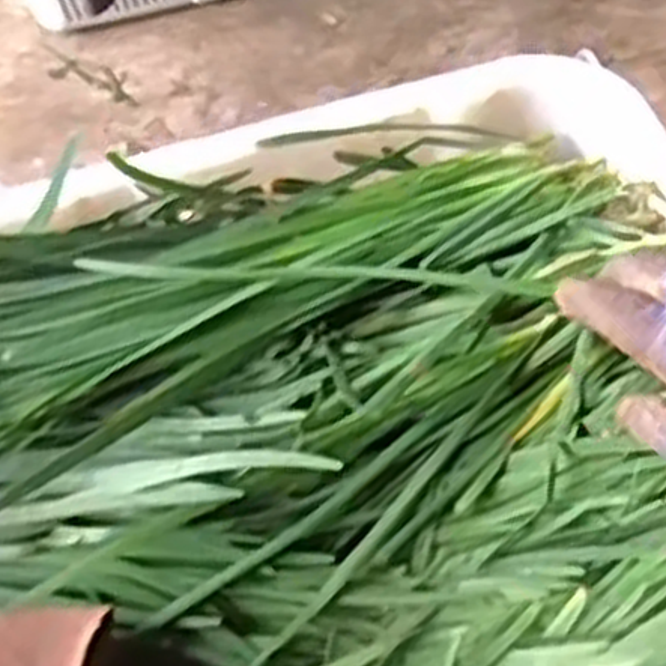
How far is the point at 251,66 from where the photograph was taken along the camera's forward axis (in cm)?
132.5

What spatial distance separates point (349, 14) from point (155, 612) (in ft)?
3.077

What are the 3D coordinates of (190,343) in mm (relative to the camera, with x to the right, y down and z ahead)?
(-78, 5, 664)

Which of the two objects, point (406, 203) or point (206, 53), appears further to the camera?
point (206, 53)

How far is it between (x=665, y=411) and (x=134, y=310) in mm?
313

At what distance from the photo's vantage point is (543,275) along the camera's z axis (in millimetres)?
646

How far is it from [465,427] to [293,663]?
0.499 feet

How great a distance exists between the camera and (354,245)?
68.2cm

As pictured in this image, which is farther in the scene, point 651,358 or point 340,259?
point 340,259

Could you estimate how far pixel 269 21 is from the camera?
138.4cm

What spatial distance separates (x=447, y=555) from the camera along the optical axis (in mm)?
612

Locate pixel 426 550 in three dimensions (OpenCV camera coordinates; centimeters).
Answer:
(5.0, 11.3, 61.8)

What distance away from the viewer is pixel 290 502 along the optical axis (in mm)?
632

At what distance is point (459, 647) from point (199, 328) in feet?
0.733

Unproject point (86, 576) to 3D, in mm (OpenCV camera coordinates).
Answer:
(-119, 118, 606)

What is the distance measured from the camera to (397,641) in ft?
1.935

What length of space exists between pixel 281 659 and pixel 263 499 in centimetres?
8.4

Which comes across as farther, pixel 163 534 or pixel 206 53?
pixel 206 53

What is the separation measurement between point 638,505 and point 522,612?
0.078 metres

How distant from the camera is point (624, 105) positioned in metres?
0.735

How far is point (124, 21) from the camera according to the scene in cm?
140.9

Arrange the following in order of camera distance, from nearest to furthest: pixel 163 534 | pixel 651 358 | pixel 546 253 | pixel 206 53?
pixel 651 358, pixel 163 534, pixel 546 253, pixel 206 53

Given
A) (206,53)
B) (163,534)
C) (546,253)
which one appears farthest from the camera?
(206,53)
